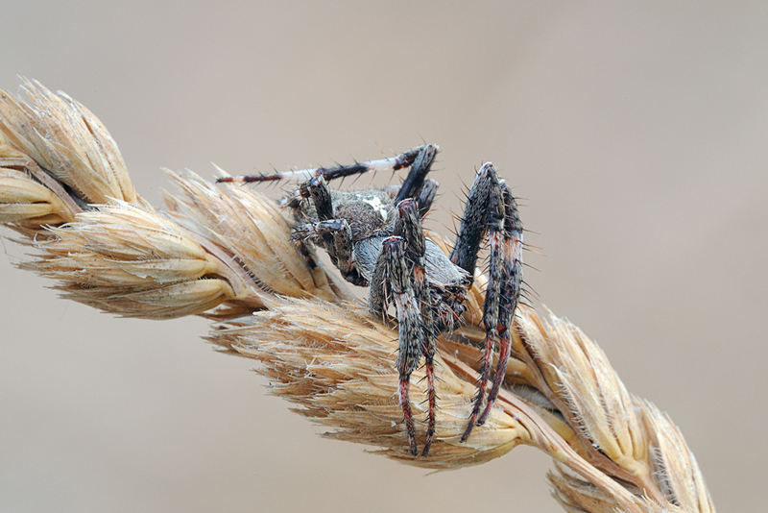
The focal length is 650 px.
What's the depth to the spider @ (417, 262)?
Approx. 25 mm.

